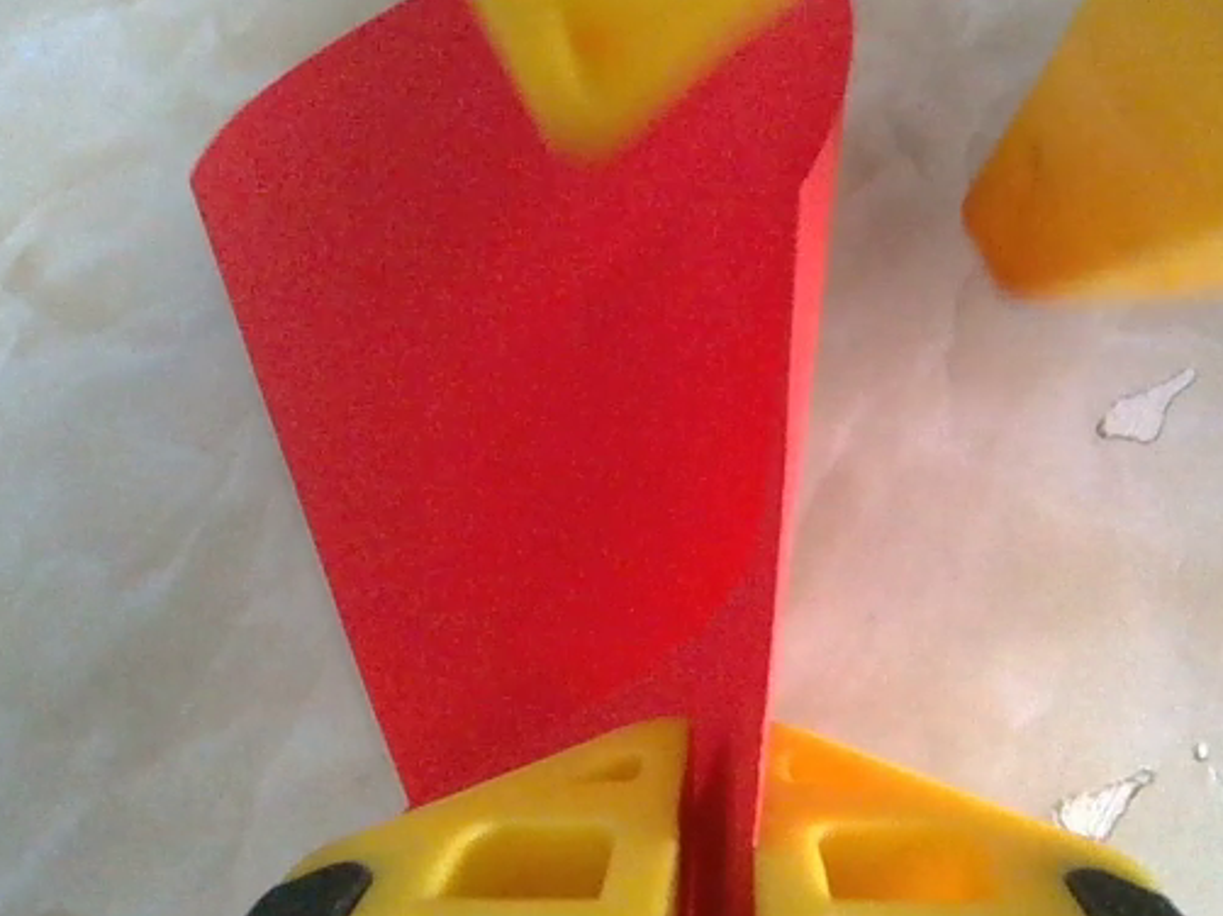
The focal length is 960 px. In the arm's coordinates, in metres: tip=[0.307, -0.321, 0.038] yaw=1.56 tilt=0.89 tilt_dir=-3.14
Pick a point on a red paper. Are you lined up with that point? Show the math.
Red paper: at (534, 364)
Spot straight below the gripper: (721, 787)
Gap right in the image ≈ -0.027 m
Gap up in the image ≈ 0.056 m
Image right, in the arm's axes = (cos(yaw), sin(yaw)) = (cos(1.56), sin(1.56)) = (0.011, 1.000)
Image up, in the arm's axes = (-sin(yaw), cos(yaw)) = (-1.000, 0.011)
Move = gap right × image right + gap up × image up = -0.027 × (0.011, 1.000) + 0.056 × (-1.000, 0.011) = (-0.056, -0.026) m
Target = tip + move = (0.307, -0.321) + (-0.056, -0.026) = (0.251, -0.347) m
Length of the move = √((-0.056)² + (-0.026)²) = 0.062 m
Lined up (within 0.02 m)? 0.062 ≥ 0.02, so no
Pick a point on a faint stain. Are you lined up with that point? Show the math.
Faint stain: at (1134, 417)
Spot straight below the gripper: (721, 787)
Gap right in the image ≈ 0.057 m
Gap up in the image ≈ 0.047 m
Image right, in the arm's axes = (cos(yaw), sin(yaw)) = (cos(1.56), sin(1.56)) = (0.011, 1.000)
Image up, in the arm's axes = (-sin(yaw), cos(yaw)) = (-1.000, 0.011)
Move = gap right × image right + gap up × image up = 0.057 × (0.011, 1.000) + 0.047 × (-1.000, 0.011) = (-0.046, 0.058) m
Target = tip + move = (0.307, -0.321) + (-0.046, 0.058) = (0.261, -0.263) m
Length of the move = √((-0.046)² + 0.058²) = 0.074 m
Lined up (within 0.02 m)? 0.074 ≥ 0.02, so no
